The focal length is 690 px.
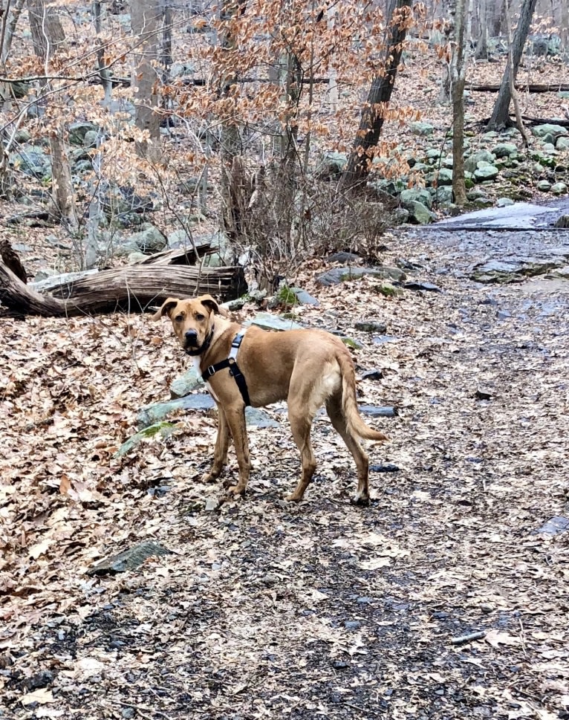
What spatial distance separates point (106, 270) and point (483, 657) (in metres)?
9.19

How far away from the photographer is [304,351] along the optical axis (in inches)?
205

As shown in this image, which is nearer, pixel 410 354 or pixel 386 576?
pixel 386 576

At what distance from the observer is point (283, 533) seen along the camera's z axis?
198 inches

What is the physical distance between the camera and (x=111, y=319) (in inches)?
435

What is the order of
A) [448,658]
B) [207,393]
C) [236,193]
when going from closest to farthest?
[448,658], [207,393], [236,193]

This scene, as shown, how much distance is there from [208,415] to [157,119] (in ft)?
57.1

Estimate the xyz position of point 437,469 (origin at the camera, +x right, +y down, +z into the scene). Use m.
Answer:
(1.34, 0.96, 5.98)

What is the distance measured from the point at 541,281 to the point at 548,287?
0.43 metres

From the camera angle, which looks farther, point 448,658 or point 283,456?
point 283,456

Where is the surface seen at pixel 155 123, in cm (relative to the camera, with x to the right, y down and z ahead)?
(-424, -776, 2256)

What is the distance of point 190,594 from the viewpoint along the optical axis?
4.32 metres

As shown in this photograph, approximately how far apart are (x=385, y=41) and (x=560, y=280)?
5822mm

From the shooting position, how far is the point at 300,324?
31.3ft

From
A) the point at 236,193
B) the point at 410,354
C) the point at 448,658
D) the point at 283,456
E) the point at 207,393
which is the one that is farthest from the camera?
the point at 236,193

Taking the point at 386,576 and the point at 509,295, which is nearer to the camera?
the point at 386,576

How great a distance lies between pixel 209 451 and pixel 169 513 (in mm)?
1110

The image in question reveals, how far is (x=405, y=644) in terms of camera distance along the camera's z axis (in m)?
3.68

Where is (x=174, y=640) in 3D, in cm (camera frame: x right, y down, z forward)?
(-62, 158, 388)

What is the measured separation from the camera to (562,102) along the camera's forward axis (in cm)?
3222

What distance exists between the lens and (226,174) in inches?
443

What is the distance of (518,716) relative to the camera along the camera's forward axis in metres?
3.00

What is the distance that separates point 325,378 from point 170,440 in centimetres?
214
